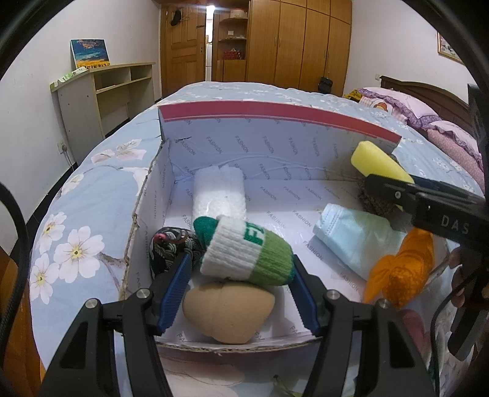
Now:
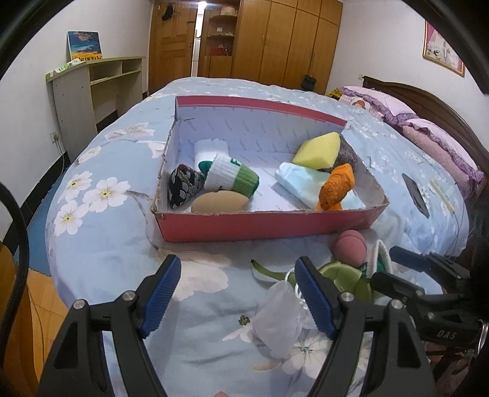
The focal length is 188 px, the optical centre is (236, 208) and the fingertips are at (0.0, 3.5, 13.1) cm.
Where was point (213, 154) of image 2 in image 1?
[219, 200]
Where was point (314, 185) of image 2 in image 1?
[367, 240]
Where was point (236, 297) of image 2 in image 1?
out of view
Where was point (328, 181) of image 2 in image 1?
[404, 266]
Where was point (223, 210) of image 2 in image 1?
[229, 336]
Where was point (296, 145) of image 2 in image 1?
[336, 169]
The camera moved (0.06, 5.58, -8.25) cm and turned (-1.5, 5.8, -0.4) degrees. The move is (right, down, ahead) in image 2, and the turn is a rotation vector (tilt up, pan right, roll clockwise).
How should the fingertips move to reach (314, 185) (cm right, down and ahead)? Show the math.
Match in image 1: (367, 240)
Lens distortion: too large to triangulate
Estimated depth ≈ 22.3 cm
Right of the camera ≈ 10.0 cm
Down from the camera ≈ -3.0 cm
Offset = (right, down, depth) − fingertips = (10.0, -3.0, 22.3) − (0.0, 3.5, 13.1) = (10.0, -6.5, 9.2) cm
Between the fingers? no
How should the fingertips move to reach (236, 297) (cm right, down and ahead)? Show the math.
Match in image 1: out of view, so can't triangulate
Estimated depth ≈ 14.4 cm
Right of the camera ≈ 0.0 cm
Down from the camera ≈ 7.5 cm
Offset = (right, down, depth) − fingertips = (0.0, 7.5, 14.4) − (0.0, 3.5, 13.1) = (0.0, 4.0, 1.3) cm
Between the fingers? no
